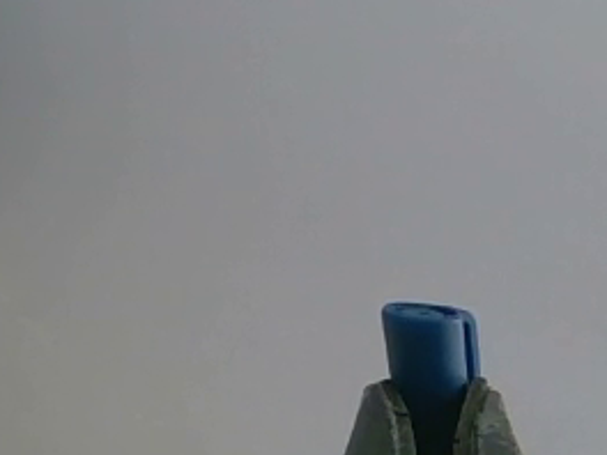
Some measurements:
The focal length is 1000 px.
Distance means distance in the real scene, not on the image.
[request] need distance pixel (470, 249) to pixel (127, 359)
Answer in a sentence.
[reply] The direct distance between pixel (470, 249) and pixel (127, 359) works out to 275 mm.
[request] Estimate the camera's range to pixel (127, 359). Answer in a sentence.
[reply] From where the picture was taken, pixel (127, 359) is about 779 mm away.
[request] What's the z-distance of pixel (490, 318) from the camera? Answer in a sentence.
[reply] The distance from the camera to pixel (490, 318) is 745 mm.
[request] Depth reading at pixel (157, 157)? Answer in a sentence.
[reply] The z-distance from the camera to pixel (157, 157) is 798 mm.
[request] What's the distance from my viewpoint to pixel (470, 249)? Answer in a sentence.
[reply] Pixel (470, 249) is at a depth of 755 mm.
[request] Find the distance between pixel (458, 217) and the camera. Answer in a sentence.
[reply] The z-distance from the camera to pixel (458, 217) is 759 mm.
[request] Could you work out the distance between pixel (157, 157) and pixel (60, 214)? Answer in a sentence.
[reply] A straight line from pixel (157, 157) to pixel (60, 214) would be 87 mm long.
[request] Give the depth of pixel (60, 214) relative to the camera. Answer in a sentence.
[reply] Seen from the camera, pixel (60, 214) lies at a depth of 802 mm.
